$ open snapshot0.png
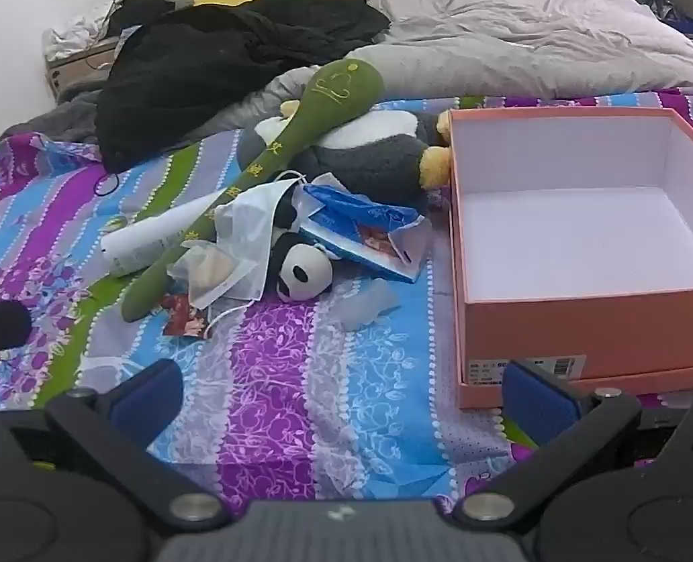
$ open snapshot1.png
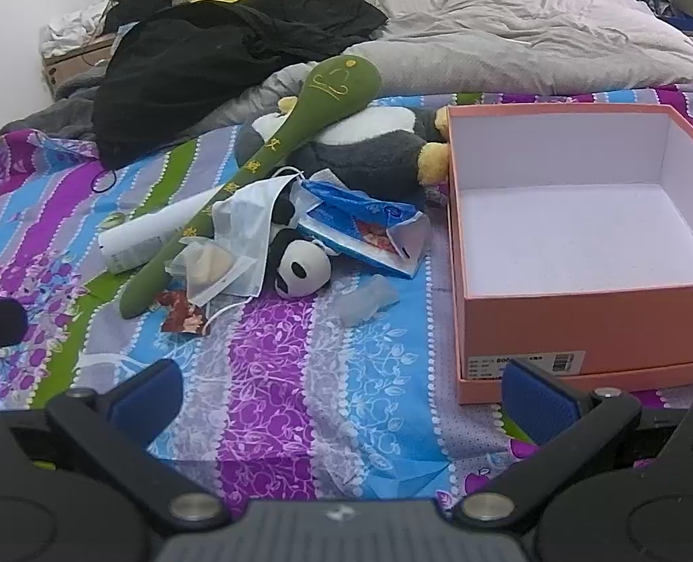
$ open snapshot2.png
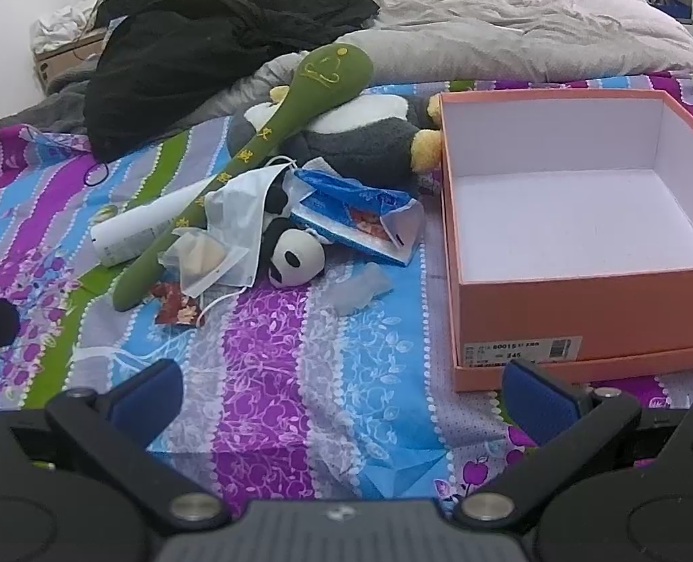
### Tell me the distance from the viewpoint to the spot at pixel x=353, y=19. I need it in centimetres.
98.0 cm

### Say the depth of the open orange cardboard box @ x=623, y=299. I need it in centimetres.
31.4 cm

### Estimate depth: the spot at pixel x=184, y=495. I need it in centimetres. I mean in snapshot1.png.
6.5 cm

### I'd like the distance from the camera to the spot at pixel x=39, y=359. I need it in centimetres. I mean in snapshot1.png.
47.4 cm

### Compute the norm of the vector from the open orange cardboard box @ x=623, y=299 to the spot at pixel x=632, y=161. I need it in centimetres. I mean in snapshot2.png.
37.1 cm

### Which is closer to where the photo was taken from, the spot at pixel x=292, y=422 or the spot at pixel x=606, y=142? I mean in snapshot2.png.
the spot at pixel x=292, y=422

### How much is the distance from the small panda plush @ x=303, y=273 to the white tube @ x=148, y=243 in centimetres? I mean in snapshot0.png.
23.3 cm

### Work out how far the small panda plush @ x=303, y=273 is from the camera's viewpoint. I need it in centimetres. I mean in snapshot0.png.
49.4 cm

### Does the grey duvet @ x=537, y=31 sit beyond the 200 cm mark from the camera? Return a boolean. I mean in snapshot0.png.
false

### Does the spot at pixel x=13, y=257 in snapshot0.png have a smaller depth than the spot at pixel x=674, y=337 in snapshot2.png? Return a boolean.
false

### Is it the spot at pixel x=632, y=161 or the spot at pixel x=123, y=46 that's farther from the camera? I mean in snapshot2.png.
the spot at pixel x=123, y=46

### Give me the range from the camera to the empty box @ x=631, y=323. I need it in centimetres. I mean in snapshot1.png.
32.1 cm

